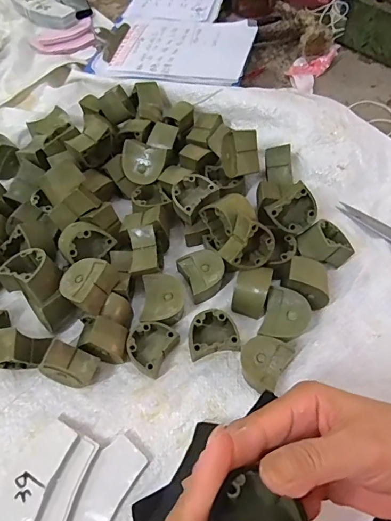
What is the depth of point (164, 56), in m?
0.586
